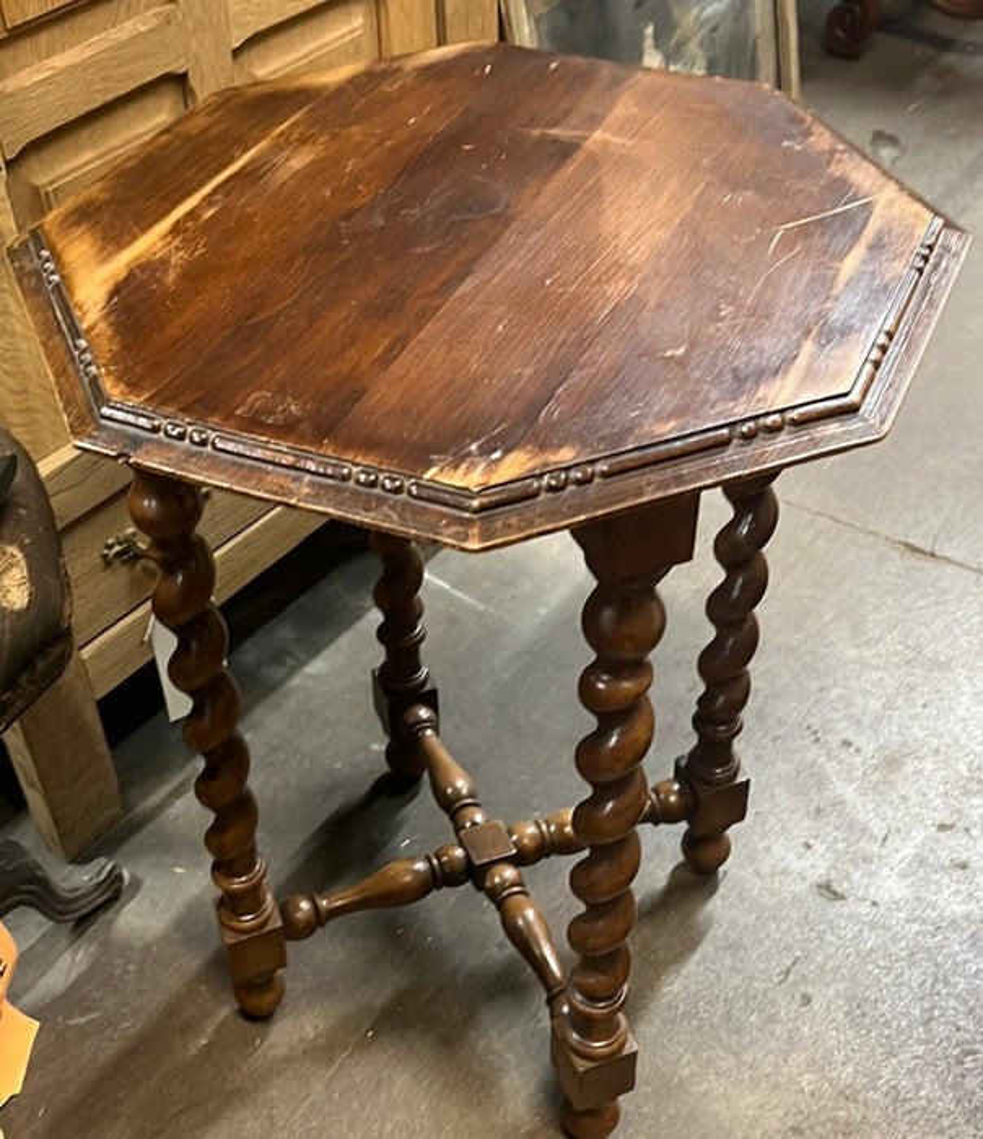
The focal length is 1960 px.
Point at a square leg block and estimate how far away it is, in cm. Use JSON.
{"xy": [593, 1073], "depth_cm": 179.6}
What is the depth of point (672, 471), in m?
1.413
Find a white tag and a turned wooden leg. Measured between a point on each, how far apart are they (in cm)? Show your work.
White tag: at (161, 659), depth ≈ 195.7 cm
Turned wooden leg: at (214, 734), depth ≈ 174.1 cm
Offset across the image ≈ 10.0 cm
Depth offset = 195.7 − 174.1 = 21.6 cm
Total distance = √(offset across the image² + depth offset²) = √(10.0² + 21.6²) = 23.8 cm
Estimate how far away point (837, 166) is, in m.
1.692
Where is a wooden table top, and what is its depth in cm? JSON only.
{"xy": [487, 293], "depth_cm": 154.9}
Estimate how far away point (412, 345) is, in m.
1.502
